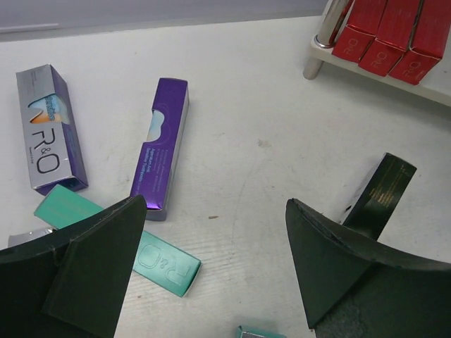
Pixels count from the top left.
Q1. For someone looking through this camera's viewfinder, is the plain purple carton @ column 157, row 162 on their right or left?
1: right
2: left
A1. 2

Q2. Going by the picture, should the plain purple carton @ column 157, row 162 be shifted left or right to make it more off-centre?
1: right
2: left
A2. 2

